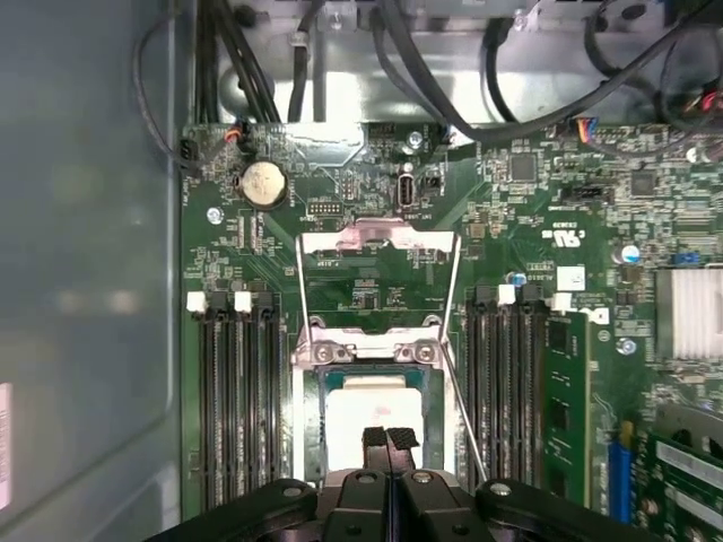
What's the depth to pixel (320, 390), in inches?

Its depth is about 8.1 inches.

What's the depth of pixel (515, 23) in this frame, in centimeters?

The depth is 22.5 centimeters.

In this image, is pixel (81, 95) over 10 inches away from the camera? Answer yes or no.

No

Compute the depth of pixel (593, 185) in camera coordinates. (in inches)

The camera is 8.3 inches from pixel (593, 185).

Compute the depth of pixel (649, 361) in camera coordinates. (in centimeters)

21.2 centimeters.

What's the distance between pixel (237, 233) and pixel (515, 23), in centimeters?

I get 17.5 centimeters.

